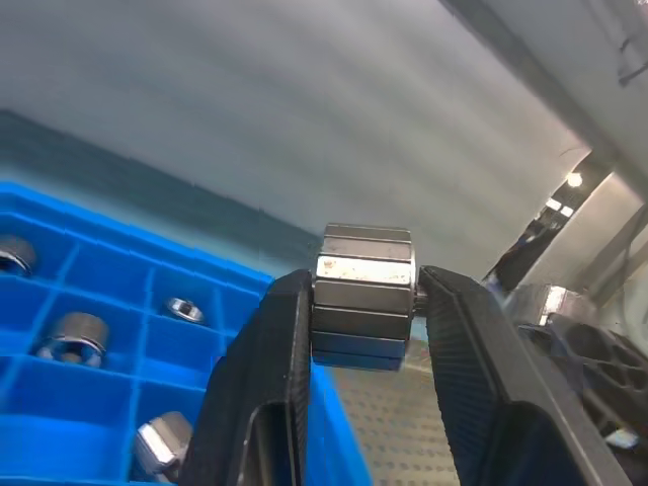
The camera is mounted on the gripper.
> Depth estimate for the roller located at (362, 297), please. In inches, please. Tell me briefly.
3.5 inches, roughly.
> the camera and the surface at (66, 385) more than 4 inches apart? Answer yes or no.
Yes
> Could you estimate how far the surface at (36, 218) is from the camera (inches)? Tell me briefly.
Approximately 10.2 inches.
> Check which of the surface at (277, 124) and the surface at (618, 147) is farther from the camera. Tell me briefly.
The surface at (618, 147) is further away.
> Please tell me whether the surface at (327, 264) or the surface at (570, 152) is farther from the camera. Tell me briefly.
That would be the surface at (570, 152).
